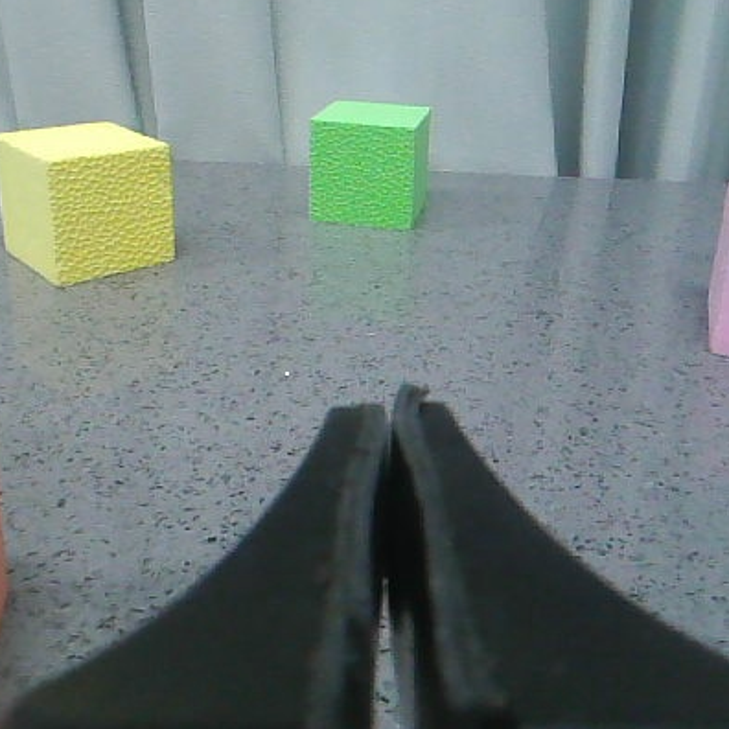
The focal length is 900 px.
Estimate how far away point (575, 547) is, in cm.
25.5
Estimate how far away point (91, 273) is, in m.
0.425
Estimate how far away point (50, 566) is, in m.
0.240
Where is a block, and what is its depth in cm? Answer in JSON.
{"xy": [87, 185], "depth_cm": 41.0}
